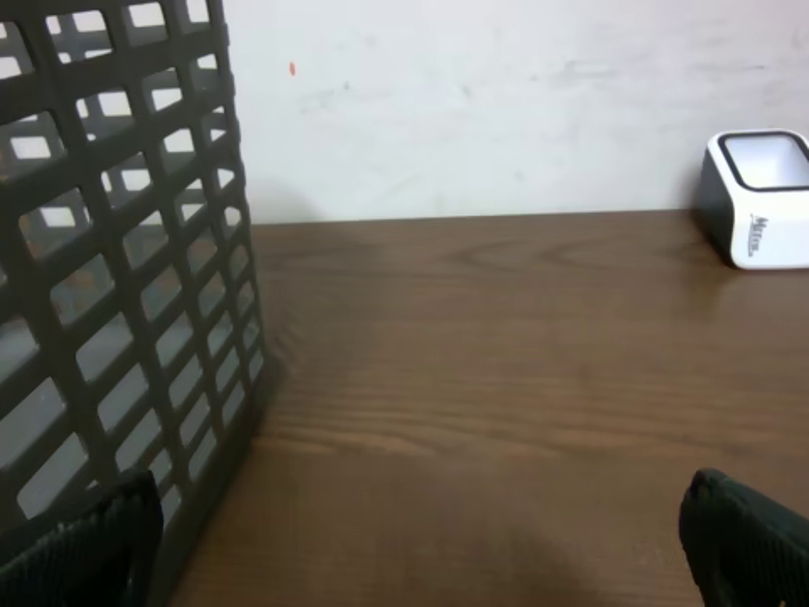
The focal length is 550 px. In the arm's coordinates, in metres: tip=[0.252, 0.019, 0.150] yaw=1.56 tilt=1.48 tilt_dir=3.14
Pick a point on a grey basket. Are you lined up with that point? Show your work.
Grey basket: pixel (69, 344)
Going straight down, the gripper lands: below the picture
Error right in the picture ≈ -0.103 m
Error up in the picture ≈ 0.067 m
Picture right, in the arm's axes = (cos(yaw), sin(yaw)) = (cos(1.56), sin(1.56)) = (0.011, 1.000)
Picture up, in the arm's axes = (-sin(yaw), cos(yaw)) = (-1.000, 0.011)
Move = error right × picture right + error up × picture up = -0.103 × (0.011, 1.000) + 0.067 × (-1.000, 0.011) = (-0.068, -0.102) m
Target = tip + move = (0.252, 0.019) + (-0.068, -0.102) = (0.184, -0.083) m
Length of the move = √((-0.068)² + (-0.102)²) = 0.123 m
Lined up (within 0.02 m)? 0.123 ≥ 0.02, so no
